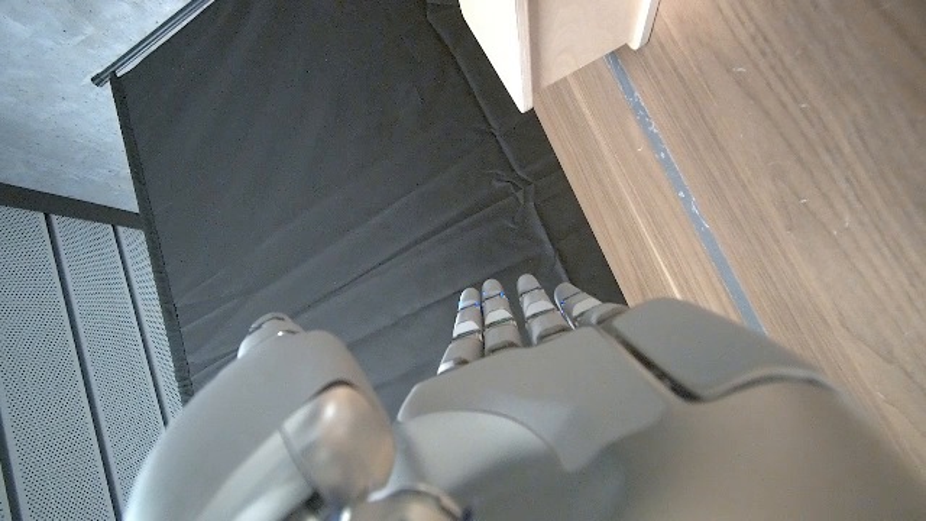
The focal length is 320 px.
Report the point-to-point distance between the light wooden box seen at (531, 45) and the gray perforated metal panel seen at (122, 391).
1.592 m.
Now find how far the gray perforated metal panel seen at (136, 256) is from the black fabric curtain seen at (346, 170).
1.313 m.
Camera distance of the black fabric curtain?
0.638 m.
